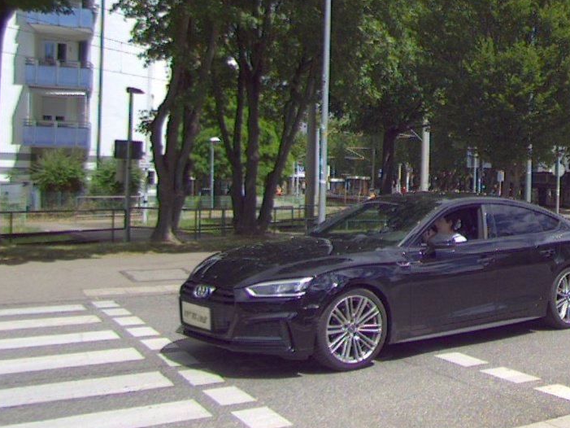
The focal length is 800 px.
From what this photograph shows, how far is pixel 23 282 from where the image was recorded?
445 inches

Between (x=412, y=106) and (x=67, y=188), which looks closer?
(x=412, y=106)

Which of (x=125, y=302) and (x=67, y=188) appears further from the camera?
(x=67, y=188)

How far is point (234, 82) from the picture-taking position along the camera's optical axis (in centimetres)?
2220

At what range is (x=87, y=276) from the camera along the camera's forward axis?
38.5 feet

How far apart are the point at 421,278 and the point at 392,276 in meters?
0.43

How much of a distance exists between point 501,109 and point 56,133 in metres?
29.5

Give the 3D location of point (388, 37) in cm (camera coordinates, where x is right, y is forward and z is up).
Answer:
(233, 1797, 383)

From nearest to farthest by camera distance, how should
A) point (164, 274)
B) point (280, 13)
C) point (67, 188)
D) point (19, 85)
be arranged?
point (164, 274)
point (280, 13)
point (67, 188)
point (19, 85)

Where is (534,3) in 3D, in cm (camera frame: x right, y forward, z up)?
(473, 1461, 388)

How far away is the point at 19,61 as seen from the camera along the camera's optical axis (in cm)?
4172

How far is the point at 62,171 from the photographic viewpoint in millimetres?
38483

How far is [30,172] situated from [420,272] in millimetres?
34897

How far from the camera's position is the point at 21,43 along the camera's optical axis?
41.6 metres

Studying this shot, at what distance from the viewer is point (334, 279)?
21.6 ft

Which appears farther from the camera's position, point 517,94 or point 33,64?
point 33,64

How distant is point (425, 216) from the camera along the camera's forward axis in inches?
349

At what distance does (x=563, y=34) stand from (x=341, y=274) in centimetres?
999

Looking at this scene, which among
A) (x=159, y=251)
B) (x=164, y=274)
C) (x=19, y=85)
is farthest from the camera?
(x=19, y=85)

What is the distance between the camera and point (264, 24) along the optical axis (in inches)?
790

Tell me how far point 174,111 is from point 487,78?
20.9 feet

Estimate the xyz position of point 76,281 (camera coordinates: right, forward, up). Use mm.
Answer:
(-2588, 11402, -822)

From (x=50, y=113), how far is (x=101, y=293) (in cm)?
3419
